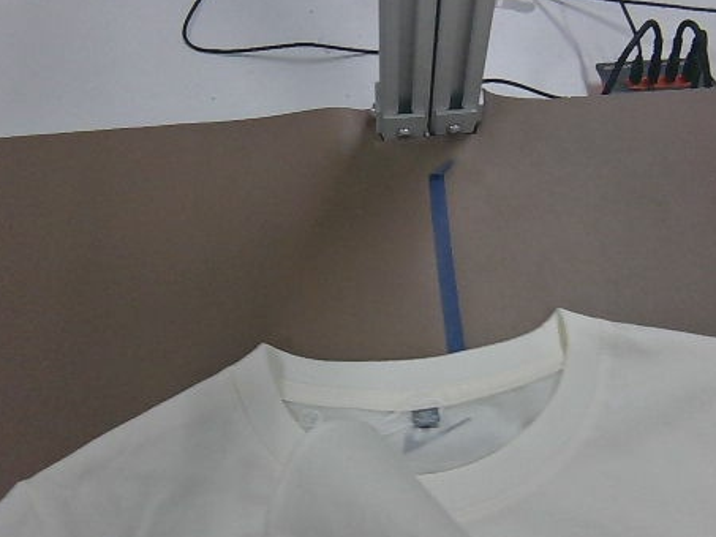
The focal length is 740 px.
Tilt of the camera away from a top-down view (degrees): 29°
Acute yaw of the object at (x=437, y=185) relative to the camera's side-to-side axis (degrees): 90°
